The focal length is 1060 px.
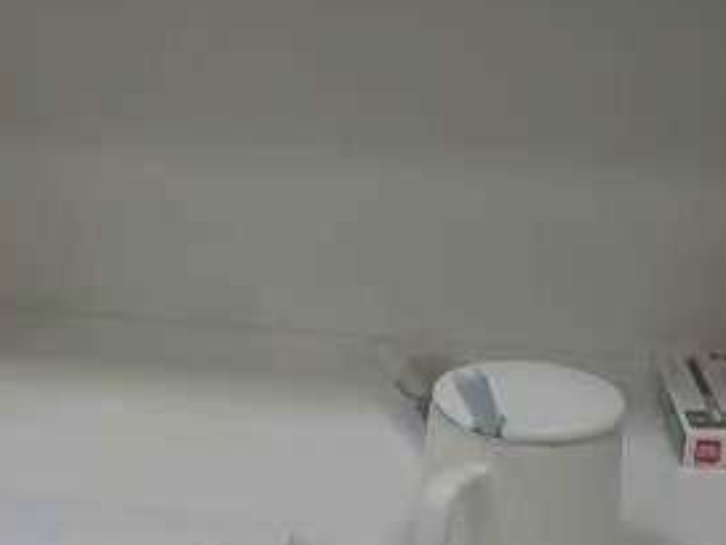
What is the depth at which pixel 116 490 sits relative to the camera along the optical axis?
1.870 ft

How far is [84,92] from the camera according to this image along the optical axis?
809mm

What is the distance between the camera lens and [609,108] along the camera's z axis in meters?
0.736

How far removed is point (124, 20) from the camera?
30.99 inches

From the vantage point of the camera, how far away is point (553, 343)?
2.583 feet

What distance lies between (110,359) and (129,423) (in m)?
0.118

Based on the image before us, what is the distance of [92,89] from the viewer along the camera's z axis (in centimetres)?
80.7

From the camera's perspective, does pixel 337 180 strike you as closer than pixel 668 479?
No

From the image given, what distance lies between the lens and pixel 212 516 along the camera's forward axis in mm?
518

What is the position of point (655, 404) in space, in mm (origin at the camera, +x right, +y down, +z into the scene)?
(196, 89, 690)

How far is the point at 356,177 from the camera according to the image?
30.91 inches

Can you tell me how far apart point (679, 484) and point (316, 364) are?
0.280m

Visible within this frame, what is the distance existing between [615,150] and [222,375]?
0.317 metres

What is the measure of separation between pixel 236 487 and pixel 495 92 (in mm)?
342

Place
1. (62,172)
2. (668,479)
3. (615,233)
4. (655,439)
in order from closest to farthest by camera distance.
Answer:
1. (668,479)
2. (655,439)
3. (615,233)
4. (62,172)

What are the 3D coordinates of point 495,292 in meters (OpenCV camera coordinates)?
(0.100, 0.016, 0.787)

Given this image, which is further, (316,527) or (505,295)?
(505,295)

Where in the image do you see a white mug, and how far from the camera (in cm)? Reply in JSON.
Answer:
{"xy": [516, 495], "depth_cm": 42.5}
